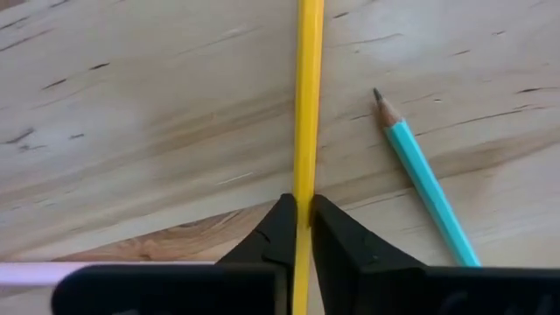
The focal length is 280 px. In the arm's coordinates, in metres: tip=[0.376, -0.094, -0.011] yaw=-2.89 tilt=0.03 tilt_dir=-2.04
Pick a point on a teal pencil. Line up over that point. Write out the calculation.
Teal pencil: at (428, 187)
Spot straight below the gripper: (308, 208)
Offset right in the image ~ 0.043 m
Offset up in the image ~ 0.011 m
Image right, in the arm's axes = (cos(yaw), sin(yaw)) = (cos(-2.89), sin(-2.89)) = (-0.969, -0.249)
Image up, in the arm's axes = (-sin(yaw), cos(yaw)) = (0.249, -0.969)
Move = offset right * image right + offset up * image up = 0.043 * (-0.969, -0.249) + 0.011 * (0.249, -0.969) = (-0.039, -0.021) m
New position = tip + move = (0.376, -0.094) + (-0.039, -0.021) = (0.337, -0.115) m
Distance to move = sqrt((-0.039)**2 + (-0.021)**2) = 0.044 m
Lined up to begin with (within 0.02 m)? 0.044 >= 0.02, so no
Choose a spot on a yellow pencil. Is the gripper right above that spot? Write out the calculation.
Yellow pencil: at (306, 97)
Spot straight below the gripper: (308, 208)
Offset right in the image ~ -0.002 m
Offset up in the image ~ 0.043 m
Image right, in the arm's axes = (cos(yaw), sin(yaw)) = (cos(-2.89), sin(-2.89)) = (-0.969, -0.249)
Image up, in the arm's axes = (-sin(yaw), cos(yaw)) = (0.249, -0.969)
Move = offset right * image right + offset up * image up = -0.002 * (-0.969, -0.249) + 0.043 * (0.249, -0.969) = (0.013, -0.041) m
New position = tip + move = (0.376, -0.094) + (0.013, -0.041) = (0.389, -0.135) m
Distance to move = sqrt(0.013**2 + (-0.041)**2) = 0.043 m
Lined up (within 0.02 m)? 0.043 >= 0.02, so no
